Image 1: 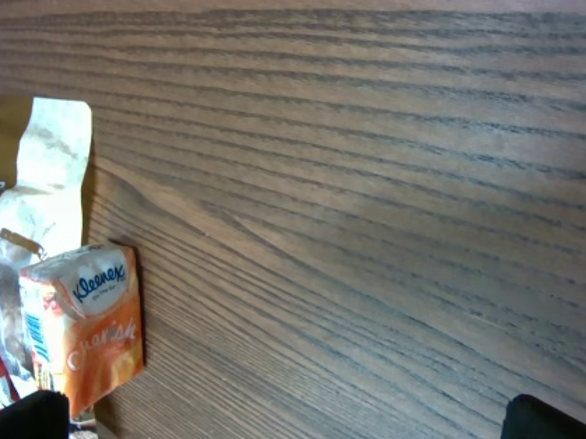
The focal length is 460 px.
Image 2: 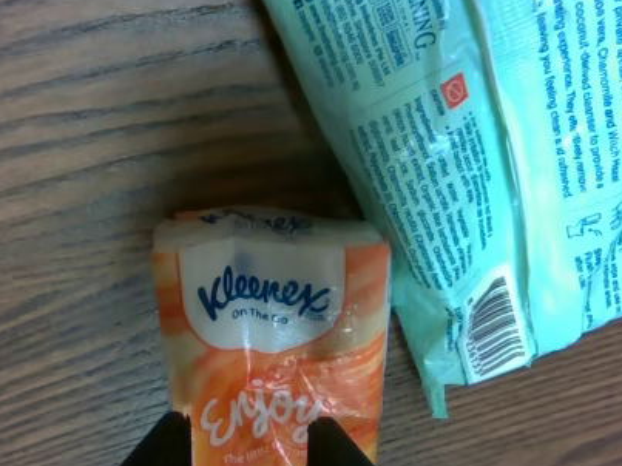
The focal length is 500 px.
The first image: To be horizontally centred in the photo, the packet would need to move right.
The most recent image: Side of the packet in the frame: right.
